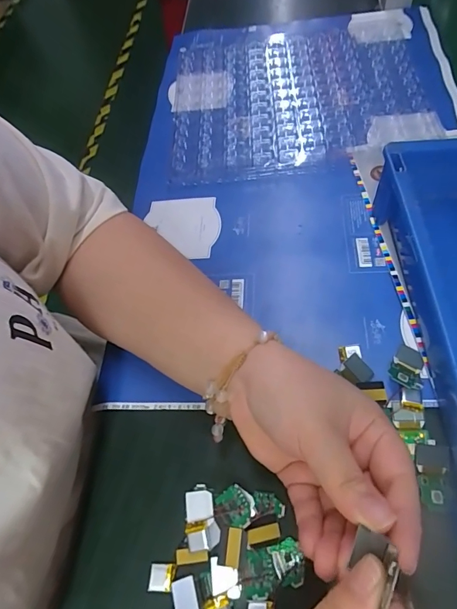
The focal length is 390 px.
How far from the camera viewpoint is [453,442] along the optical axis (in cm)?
26.0

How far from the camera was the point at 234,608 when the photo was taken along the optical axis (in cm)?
24.4

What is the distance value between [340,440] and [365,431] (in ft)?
0.077

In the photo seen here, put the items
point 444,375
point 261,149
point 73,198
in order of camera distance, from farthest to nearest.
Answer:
point 261,149
point 73,198
point 444,375

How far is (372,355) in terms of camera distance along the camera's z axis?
29.8 centimetres

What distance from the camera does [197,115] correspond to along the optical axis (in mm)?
470

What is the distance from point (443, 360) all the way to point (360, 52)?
0.419m

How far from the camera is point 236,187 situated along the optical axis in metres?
0.408

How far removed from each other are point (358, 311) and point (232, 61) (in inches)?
15.40

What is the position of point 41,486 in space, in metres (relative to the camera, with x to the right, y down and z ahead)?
(-0.097, 0.095, 0.218)

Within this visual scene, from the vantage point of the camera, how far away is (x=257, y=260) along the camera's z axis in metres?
0.365

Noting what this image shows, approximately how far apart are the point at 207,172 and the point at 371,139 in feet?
0.598

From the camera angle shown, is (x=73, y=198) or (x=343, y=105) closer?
(x=73, y=198)

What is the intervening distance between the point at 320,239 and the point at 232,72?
0.287m

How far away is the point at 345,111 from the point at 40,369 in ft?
1.304

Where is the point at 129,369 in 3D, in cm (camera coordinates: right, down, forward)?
(-8.1, 5.3, 33.5)

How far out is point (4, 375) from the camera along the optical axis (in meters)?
0.212

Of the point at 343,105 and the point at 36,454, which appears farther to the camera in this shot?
the point at 343,105

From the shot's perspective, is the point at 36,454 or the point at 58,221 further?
the point at 58,221

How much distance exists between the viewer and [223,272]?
1.183ft

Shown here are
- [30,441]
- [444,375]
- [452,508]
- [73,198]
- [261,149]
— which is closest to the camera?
[30,441]

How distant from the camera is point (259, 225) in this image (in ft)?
1.253

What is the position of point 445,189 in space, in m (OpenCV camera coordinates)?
(0.204, -0.109, 0.345)
